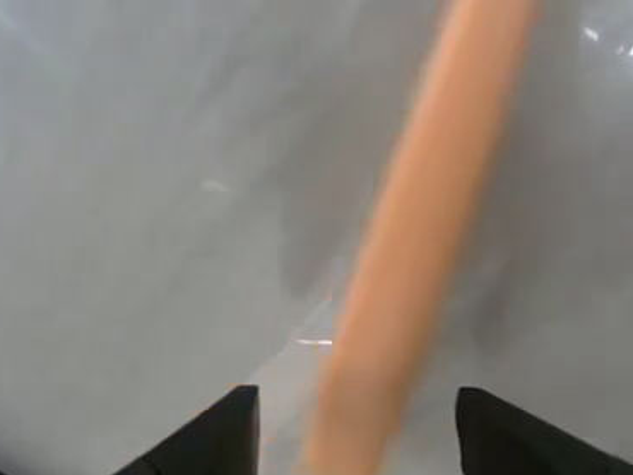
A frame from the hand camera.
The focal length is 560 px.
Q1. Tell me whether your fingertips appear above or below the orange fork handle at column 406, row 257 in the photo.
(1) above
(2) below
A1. 2

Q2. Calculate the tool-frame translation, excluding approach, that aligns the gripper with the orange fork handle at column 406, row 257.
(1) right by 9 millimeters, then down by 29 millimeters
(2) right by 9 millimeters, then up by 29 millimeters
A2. 2

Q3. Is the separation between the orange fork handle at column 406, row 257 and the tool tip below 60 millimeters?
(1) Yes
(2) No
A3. 1

